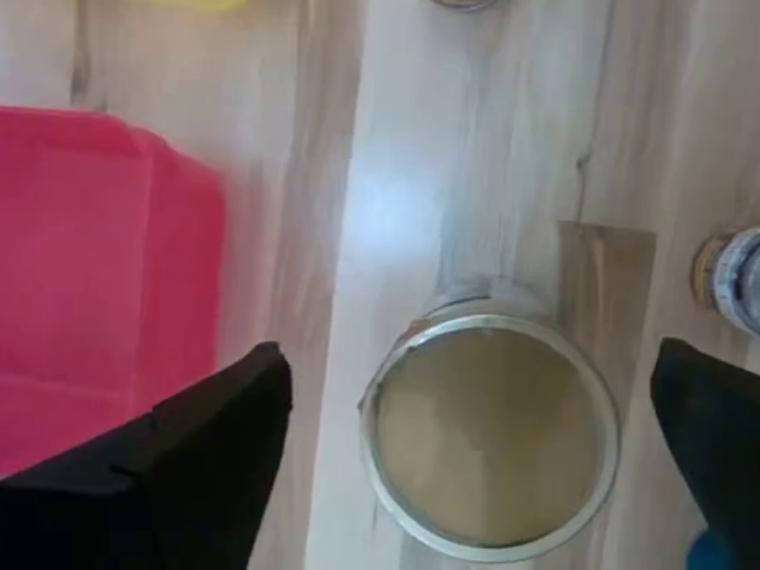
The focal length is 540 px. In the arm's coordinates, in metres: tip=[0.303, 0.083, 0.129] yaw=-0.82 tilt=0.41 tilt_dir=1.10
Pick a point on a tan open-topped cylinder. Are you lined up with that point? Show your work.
Tan open-topped cylinder: pixel (489, 431)
Going straight down, the gripper lands at: (475, 363)
Error right in the picture ≈ 0.003 m
Error up in the picture ≈ -0.016 m
Picture right, in the arm's axes = (cos(yaw), sin(yaw)) = (cos(-0.82), sin(-0.82)) = (0.682, -0.731)
Picture up, in the arm's axes = (-sin(yaw), cos(yaw)) = (0.731, 0.682)
Move = error right × picture right + error up × picture up = 0.003 × (0.682, -0.731) + (-0.016) × (0.731, 0.682) = (-0.010, -0.013) m
Goal = tip + move = (0.303, 0.083) + (-0.010, -0.013) = (0.293, 0.070) m
Distance to move = √((-0.010)² + (-0.013)²) = 0.016 m
Lined up (within 0.02 m)? 0.016 < 0.02, so yes
